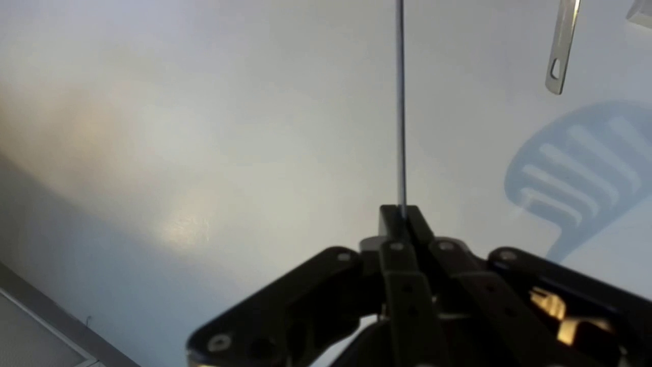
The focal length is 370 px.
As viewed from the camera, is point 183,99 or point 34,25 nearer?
point 183,99

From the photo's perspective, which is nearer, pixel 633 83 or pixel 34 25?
pixel 633 83

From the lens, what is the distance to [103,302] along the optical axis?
55.0 cm

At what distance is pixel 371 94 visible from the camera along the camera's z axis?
17.61 inches

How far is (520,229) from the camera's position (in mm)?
408

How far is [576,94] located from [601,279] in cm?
19.5

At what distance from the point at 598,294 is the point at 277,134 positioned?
41.2 centimetres

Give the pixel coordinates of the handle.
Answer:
(400, 102)

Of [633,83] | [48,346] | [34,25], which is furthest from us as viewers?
[34,25]

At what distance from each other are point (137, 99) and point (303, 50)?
0.823 feet

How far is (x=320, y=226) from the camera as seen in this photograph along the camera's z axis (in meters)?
0.468

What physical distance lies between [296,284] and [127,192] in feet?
1.690

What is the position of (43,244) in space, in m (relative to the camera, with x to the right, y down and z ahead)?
(-0.442, 0.092, 0.579)

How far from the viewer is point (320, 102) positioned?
46.3cm

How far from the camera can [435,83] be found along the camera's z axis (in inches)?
16.90

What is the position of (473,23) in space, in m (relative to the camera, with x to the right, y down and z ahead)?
(0.163, -0.182, 0.421)

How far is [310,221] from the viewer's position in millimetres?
470

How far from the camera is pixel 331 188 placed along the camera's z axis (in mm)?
462
